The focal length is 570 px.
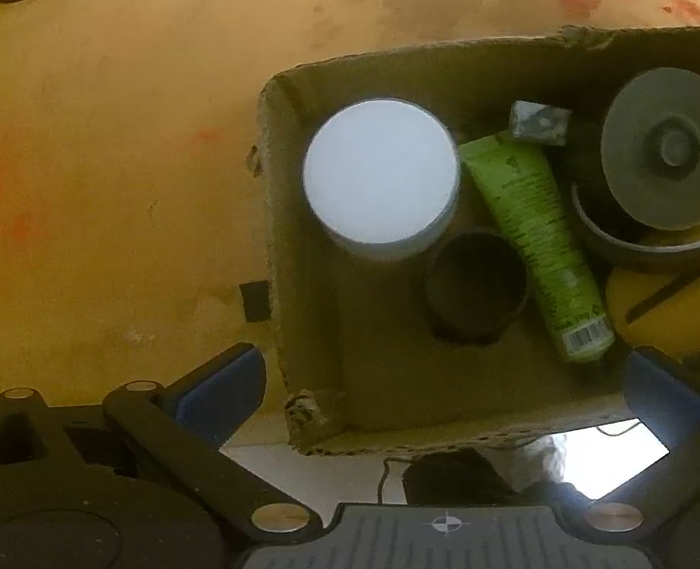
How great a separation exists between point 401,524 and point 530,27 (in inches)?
8.84

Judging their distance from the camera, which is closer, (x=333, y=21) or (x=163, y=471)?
(x=163, y=471)

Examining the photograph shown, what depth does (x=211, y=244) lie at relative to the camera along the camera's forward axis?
23.8cm

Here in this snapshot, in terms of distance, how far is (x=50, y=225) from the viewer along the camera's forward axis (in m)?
0.265

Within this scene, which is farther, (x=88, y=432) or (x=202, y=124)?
(x=202, y=124)

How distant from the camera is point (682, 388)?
3.68 inches

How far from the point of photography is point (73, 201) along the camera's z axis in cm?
26.3

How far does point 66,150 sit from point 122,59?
56 mm

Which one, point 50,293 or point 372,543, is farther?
point 50,293

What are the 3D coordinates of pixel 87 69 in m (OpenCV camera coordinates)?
(-0.151, -0.113, 0.276)

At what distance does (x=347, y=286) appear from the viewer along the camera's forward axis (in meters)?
0.220

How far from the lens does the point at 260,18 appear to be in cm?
25.4

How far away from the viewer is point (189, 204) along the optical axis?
24.4 cm

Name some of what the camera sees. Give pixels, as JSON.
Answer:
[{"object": "small black cup", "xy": [477, 281]}, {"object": "grey disc", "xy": [666, 148]}, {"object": "cardboard box", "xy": [571, 398]}]

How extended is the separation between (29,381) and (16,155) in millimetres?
126

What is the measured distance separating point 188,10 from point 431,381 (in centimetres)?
22.0

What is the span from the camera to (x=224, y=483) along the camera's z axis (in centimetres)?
7.4

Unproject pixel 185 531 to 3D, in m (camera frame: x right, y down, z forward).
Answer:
(-0.021, 0.030, 0.062)
